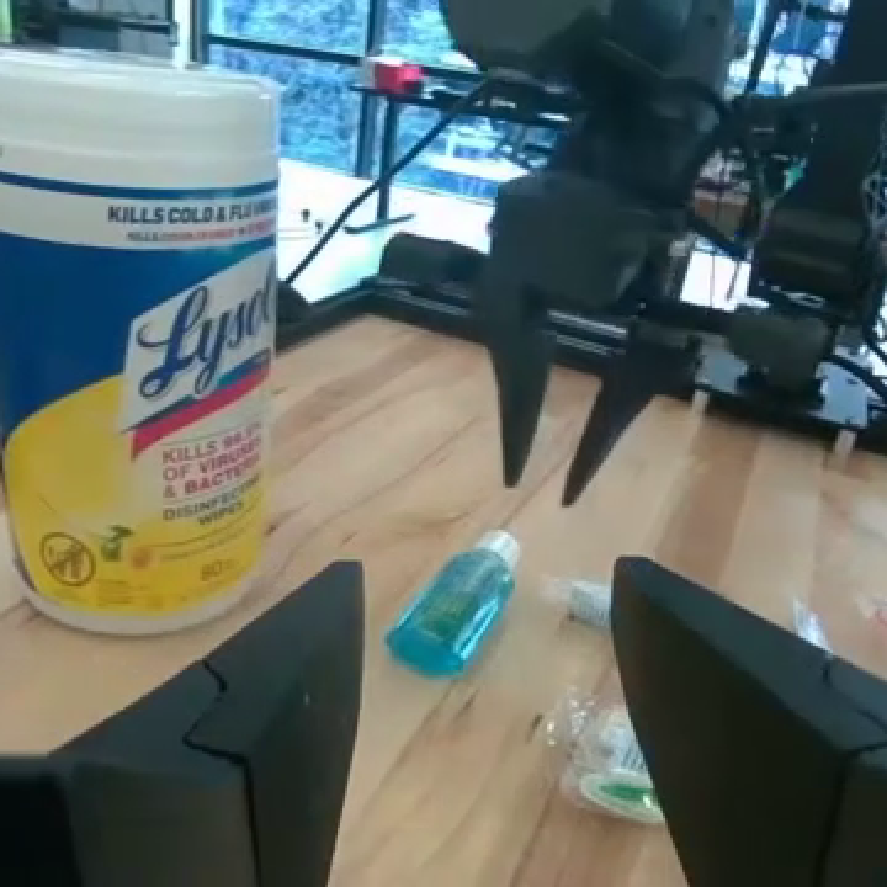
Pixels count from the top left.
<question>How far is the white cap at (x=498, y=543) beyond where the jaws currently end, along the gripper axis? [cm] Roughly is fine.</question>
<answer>~25 cm</answer>
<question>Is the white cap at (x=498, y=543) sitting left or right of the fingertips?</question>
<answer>right</answer>
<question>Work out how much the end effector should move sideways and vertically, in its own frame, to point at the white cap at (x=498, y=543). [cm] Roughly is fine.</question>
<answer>right 3 cm, down 12 cm</answer>
